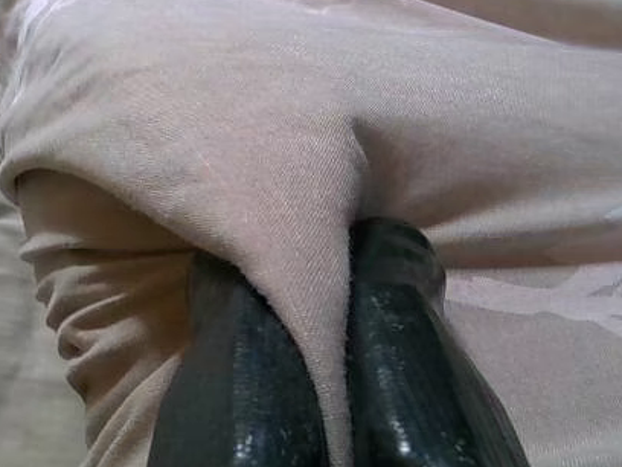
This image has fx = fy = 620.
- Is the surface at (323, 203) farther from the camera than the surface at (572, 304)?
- No
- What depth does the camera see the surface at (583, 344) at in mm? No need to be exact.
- 103mm
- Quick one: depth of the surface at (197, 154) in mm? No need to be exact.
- 85mm
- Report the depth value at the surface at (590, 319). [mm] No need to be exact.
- 107mm
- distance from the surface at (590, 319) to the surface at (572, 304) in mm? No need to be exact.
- 4mm
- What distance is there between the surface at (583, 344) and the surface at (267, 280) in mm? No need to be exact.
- 62mm
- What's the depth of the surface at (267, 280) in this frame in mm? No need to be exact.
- 65mm
